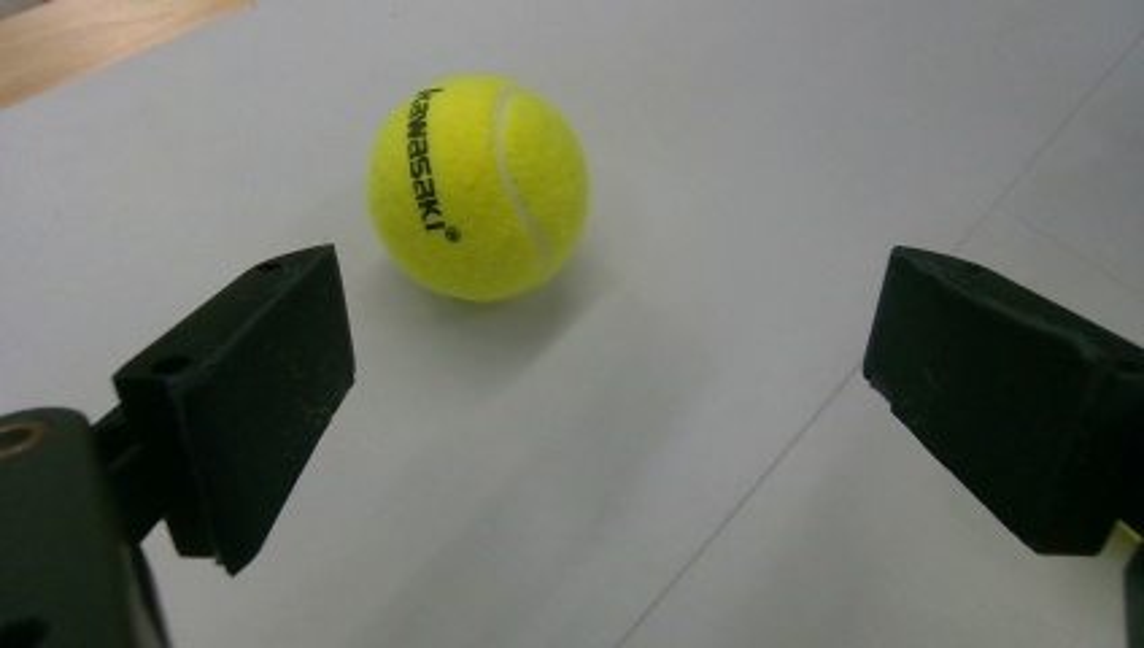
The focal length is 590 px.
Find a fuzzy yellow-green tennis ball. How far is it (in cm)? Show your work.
Location: (478, 171)
Endpoints: (477, 76), (477, 301)
Size in pixels = 301 - 76 = 225 px
True size ~ 6.1 cm
Distance from the camera = focal length * true size / size in pixels = 590 * 6.1 / 225 = 16.0 cm
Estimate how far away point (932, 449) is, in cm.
8.4
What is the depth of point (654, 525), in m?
0.164
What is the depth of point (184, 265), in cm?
19.9
